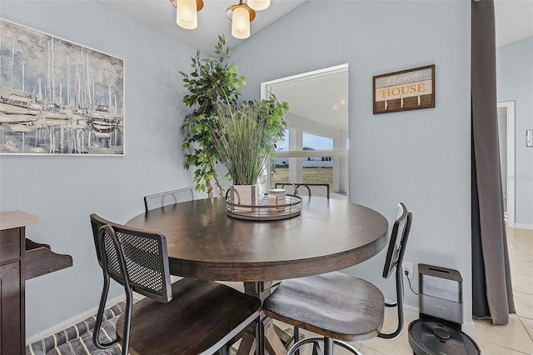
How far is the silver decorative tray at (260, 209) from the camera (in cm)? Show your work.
Edge pixels: (227, 213), (302, 206)
Physical size ≈ 37.6 cm
Size in pixels = √((302 - 227)² + (213 - 206)²) = 75 px
Focal length ≈ 260 px
Depth = focal length × physical size / size in pixels = 260 × 37.6 / 75 = 130.3 cm
